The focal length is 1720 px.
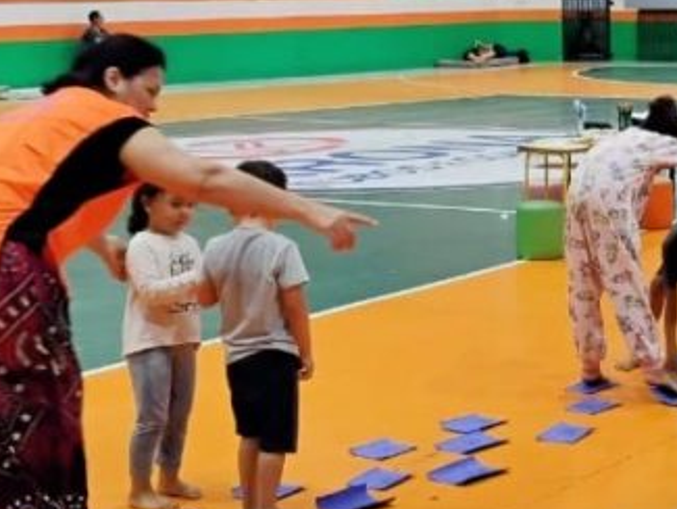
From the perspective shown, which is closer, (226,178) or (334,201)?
(226,178)

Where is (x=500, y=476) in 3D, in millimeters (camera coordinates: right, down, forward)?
(562, 769, 5969)

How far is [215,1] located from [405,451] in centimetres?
2631

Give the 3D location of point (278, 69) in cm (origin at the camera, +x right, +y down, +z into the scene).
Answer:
(-113, -346, 3260)

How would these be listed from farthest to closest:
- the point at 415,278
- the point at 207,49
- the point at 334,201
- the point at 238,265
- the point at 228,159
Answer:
the point at 207,49, the point at 228,159, the point at 334,201, the point at 415,278, the point at 238,265

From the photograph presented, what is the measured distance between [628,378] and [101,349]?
2655 mm

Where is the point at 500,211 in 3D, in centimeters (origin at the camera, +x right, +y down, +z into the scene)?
(122, -32, 1293)

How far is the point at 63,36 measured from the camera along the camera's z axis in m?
29.0

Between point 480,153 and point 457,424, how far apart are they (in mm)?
10940

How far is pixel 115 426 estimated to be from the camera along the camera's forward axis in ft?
22.6

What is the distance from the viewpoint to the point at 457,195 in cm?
1405

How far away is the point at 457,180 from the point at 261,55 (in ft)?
58.1

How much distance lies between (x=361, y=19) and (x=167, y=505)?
2891 centimetres

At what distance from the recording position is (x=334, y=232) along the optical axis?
14.2 ft

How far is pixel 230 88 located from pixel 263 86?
0.73 meters

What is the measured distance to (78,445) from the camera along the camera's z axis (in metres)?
4.88

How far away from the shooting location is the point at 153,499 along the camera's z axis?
5767 millimetres

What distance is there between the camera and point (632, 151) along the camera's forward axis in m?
6.86

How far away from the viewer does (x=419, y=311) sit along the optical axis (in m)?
9.07

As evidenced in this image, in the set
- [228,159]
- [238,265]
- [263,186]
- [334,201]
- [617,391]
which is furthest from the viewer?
[228,159]

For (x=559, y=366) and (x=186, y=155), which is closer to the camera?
(x=186, y=155)

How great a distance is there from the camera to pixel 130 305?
5.68 metres

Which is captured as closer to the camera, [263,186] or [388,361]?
[263,186]
